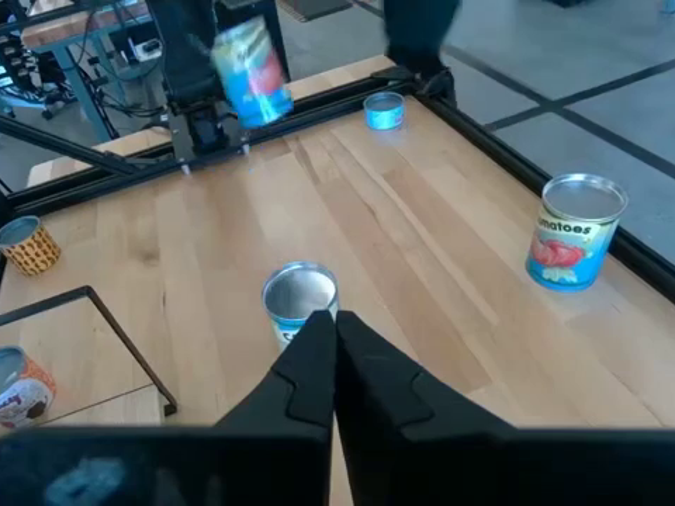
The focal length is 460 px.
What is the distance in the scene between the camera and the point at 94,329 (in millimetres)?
522

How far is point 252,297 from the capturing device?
53.0 centimetres

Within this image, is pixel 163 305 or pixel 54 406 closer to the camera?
pixel 54 406

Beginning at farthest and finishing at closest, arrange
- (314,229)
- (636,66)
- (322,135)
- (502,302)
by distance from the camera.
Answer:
1. (636,66)
2. (322,135)
3. (314,229)
4. (502,302)

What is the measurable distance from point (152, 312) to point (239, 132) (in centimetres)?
36.2

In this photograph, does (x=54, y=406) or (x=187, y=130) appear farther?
(x=187, y=130)

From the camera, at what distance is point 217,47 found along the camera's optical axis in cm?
46.5

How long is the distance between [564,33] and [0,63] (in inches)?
120.38

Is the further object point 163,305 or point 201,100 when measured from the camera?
point 201,100

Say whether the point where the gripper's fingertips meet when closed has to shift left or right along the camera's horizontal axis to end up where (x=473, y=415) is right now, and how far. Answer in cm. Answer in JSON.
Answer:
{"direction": "right", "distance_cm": 1.8}

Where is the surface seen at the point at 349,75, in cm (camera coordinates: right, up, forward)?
(2.1, 35.1, 90.5)

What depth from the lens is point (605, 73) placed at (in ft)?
8.192

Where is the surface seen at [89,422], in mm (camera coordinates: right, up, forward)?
(-222, -152, 386)

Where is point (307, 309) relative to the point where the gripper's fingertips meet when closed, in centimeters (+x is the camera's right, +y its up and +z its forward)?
(-2.7, -3.0, 27.7)

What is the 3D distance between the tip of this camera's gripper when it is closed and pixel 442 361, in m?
0.359

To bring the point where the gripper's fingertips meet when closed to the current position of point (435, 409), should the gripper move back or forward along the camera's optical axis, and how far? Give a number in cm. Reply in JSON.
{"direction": "back", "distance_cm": 4.7}

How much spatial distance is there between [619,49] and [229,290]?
2.947 m

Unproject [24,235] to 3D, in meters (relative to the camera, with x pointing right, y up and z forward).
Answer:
(-0.429, 0.024, 0.584)

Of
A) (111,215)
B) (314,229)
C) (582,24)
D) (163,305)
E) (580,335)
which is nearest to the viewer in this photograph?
(580,335)

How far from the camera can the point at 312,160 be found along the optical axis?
71.6 centimetres

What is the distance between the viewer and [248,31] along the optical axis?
458 millimetres

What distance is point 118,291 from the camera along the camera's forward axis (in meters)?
0.564

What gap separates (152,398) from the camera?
0.397m

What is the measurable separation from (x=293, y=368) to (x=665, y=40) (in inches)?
132.65

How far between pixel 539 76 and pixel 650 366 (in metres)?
2.539

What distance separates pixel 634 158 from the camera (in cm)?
197.0

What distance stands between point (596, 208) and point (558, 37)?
2.985 m
